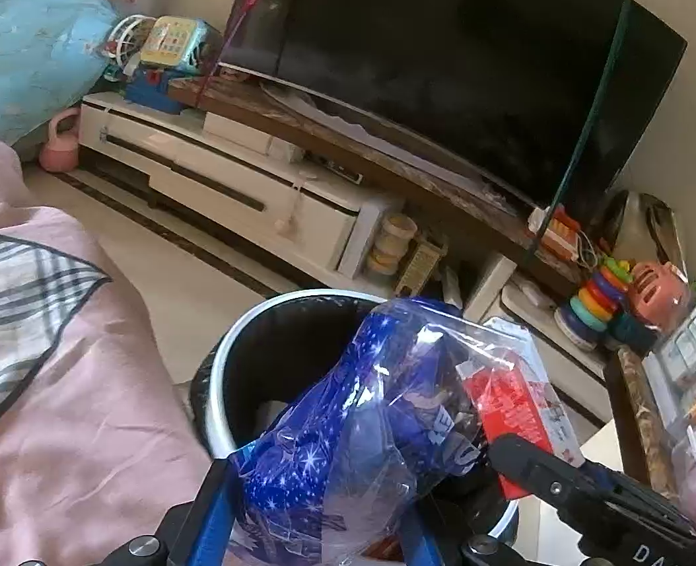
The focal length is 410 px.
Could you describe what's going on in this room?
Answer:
A gripper is holding a shiny blue, star-patterned wrapper with clear plastic over a bin with a black liner. Pink fabric with a checked patch lies on the left. Behind the bin, a large dark TV stands on a low cabinet, with colourful toys and other household items around it.
Check the photo: how much farther is point (319, 130) than point (483, 554) in cm? Answer in a sentence.
Answer:
With point (483, 554) set to zero depth, point (319, 130) sits at 88.9 cm.
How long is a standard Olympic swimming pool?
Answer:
50 metres
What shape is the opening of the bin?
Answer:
Round
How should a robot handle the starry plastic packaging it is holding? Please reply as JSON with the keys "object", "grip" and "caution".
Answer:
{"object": "starry plastic packaging", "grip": "pinch the gathered plastic firmly between both jaws", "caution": "it is slippery and floppy, so move slowly and check that it doesn't cling to the jaws on release"}
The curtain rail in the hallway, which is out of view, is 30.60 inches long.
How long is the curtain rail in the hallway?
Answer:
30.60 inches
